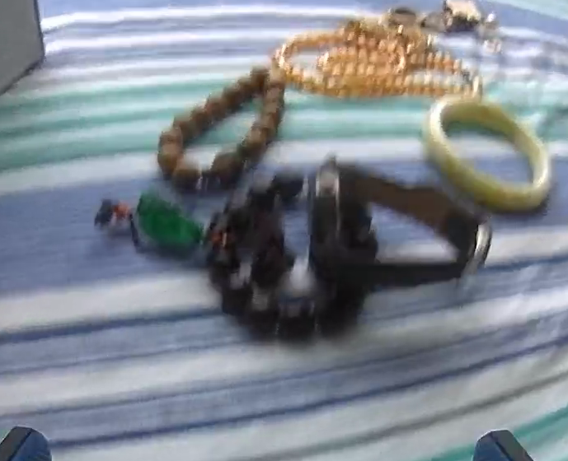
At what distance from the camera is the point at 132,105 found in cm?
23.8

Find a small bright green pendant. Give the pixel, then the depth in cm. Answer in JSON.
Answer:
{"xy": [169, 226], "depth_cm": 19.2}

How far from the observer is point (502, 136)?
0.902 feet

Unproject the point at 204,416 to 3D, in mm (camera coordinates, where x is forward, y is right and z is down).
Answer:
(155, -26, 60)

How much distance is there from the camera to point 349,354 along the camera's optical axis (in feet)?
0.58

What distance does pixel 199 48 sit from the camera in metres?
0.28

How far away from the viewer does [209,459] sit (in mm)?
147

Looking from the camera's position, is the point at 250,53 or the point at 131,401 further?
the point at 250,53

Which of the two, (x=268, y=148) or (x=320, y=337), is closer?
(x=320, y=337)

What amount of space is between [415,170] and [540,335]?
0.319ft

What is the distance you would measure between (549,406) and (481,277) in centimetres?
6.3

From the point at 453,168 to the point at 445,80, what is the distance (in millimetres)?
91

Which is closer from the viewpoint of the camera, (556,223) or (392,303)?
(392,303)

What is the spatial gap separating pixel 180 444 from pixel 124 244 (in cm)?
8.1

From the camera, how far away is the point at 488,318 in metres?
0.20

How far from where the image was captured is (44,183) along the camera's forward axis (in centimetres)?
20.1

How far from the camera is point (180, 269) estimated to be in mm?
187

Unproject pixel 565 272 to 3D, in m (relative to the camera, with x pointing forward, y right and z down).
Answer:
(0.221, 0.137, 0.017)
